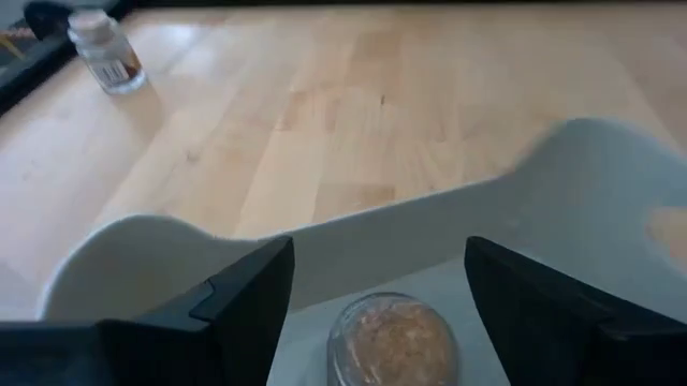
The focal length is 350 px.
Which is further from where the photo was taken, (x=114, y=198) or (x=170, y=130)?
(x=170, y=130)

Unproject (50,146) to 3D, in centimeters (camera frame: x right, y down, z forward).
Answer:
(-23.6, -4.0, 27.4)

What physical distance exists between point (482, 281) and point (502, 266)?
0.48 inches

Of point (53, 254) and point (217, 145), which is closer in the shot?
point (53, 254)

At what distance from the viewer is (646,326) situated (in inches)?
2.18

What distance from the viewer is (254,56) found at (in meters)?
0.345

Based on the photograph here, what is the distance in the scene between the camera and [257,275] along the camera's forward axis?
7.6 cm

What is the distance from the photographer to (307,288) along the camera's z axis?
174 millimetres

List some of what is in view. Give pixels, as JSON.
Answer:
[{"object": "round jar", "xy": [392, 342]}]

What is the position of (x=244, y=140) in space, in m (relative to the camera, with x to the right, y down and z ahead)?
(-0.077, -0.042, 0.262)

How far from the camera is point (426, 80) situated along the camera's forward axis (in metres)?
0.296

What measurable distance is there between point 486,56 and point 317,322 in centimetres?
27.9

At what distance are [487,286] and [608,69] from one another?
300mm

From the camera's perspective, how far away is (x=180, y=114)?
0.291 metres

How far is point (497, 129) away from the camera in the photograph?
0.251 metres

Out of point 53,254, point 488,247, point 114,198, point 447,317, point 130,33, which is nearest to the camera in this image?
point 488,247

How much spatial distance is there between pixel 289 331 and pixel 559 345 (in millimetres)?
127

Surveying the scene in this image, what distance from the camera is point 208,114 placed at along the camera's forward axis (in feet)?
0.944
